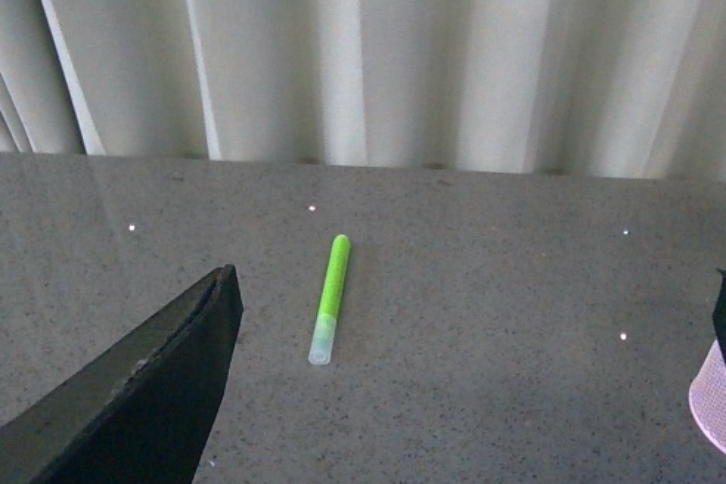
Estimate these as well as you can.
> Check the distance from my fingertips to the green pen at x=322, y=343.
The gap is 360 mm.
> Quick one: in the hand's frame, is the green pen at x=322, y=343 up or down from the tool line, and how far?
It's 261 mm down.
